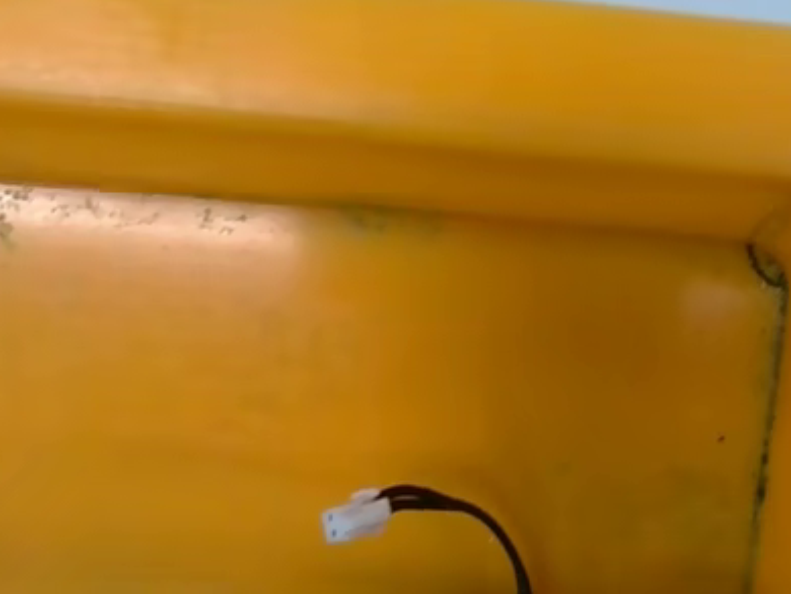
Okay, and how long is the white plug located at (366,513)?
1.3cm

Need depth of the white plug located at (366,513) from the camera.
14.7cm

